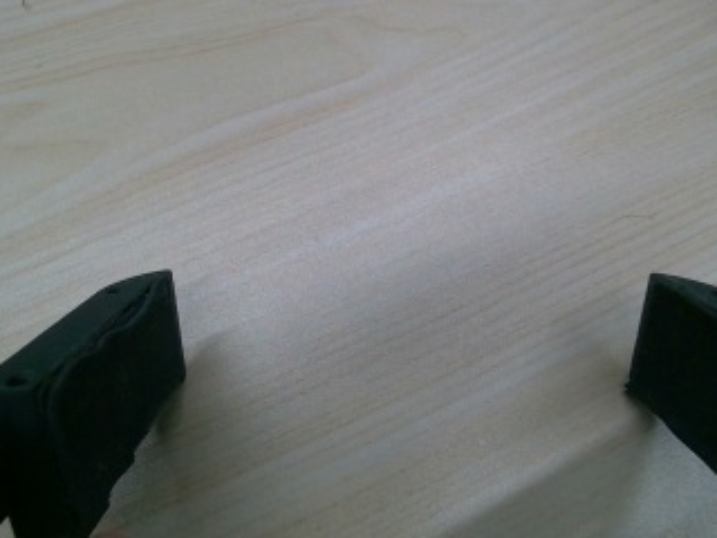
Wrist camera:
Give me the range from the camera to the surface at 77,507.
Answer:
6.1 centimetres.
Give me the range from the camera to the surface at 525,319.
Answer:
10.3 centimetres.
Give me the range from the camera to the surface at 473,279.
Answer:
10.7 centimetres.
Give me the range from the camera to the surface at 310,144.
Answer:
12.5 centimetres.
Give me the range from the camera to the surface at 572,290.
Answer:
10.6 centimetres.
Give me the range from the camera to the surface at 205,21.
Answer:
14.7 centimetres.
